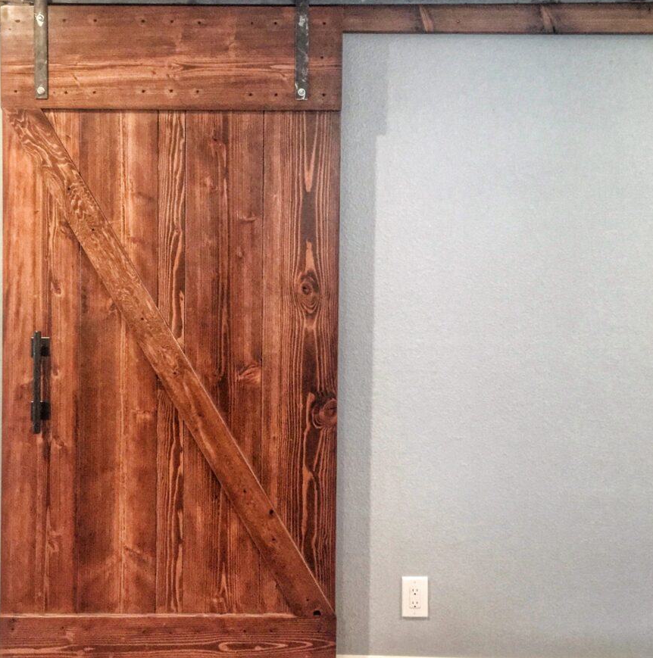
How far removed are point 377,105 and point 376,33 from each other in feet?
0.67

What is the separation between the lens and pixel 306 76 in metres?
1.84

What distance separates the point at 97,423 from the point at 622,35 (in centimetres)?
191

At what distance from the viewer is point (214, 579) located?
6.29 feet

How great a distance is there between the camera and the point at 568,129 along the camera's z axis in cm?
189

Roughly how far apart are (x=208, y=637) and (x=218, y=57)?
66.0 inches

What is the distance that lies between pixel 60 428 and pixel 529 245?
1.48 m

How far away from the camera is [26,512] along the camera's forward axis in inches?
75.8

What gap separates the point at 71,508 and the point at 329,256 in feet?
3.45

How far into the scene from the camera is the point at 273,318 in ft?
6.19

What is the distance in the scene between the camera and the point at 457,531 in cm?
195

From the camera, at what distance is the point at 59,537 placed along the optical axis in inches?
75.9

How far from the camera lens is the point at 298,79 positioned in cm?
184

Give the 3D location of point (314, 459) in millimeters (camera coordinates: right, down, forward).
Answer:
(-35, 380, 1892)

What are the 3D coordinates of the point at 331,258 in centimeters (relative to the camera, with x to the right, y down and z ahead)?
(1, -20, 187)

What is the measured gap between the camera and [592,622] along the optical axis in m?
1.94

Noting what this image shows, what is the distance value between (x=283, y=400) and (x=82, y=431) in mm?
594

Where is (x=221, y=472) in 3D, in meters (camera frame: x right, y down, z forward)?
(-0.30, 0.41, 1.90)
